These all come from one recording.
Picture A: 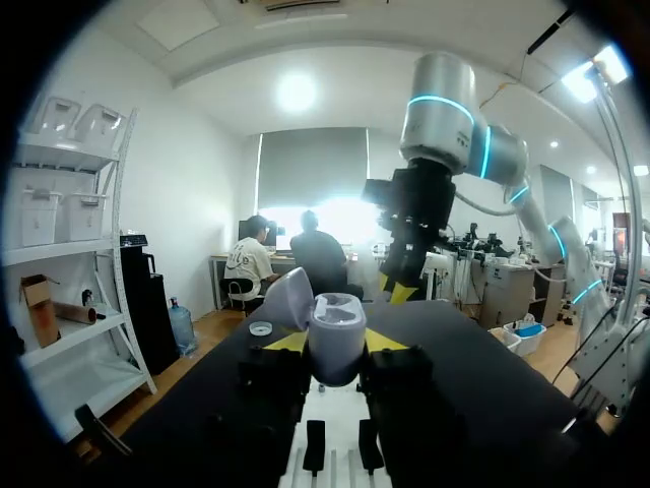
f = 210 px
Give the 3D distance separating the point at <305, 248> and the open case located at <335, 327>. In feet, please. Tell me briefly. Estimated: 5.9 ft.
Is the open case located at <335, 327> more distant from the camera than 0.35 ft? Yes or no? No
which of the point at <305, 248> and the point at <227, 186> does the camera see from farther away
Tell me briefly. Farther: the point at <227, 186>
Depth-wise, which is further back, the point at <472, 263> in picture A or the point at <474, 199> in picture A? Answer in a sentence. The point at <474, 199> in picture A lies farther out.
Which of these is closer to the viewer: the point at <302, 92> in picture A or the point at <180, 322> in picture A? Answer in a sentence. The point at <180, 322> in picture A is nearer the lens.
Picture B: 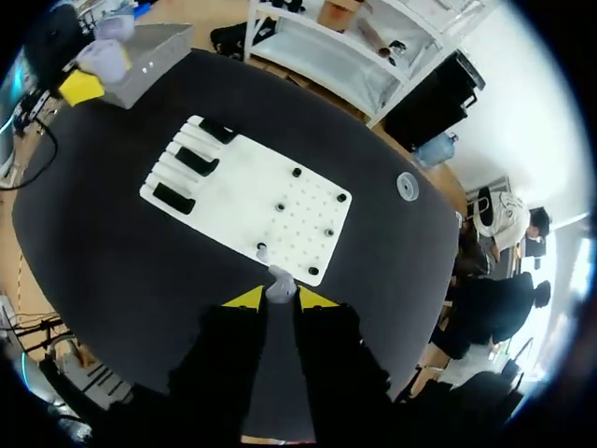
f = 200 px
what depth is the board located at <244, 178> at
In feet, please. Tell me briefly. Estimated at 0.9 ft.
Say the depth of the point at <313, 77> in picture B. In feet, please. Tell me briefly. Looks like 3.8 ft.
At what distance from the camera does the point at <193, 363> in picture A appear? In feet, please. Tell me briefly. Maybe 4.0 ft.
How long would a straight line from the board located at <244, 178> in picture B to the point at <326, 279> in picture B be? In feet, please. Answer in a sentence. I get 0.6 ft.
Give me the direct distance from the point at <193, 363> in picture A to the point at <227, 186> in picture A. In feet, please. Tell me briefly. About 7.4 ft.
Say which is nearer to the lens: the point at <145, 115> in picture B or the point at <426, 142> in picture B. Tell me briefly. the point at <145, 115> in picture B
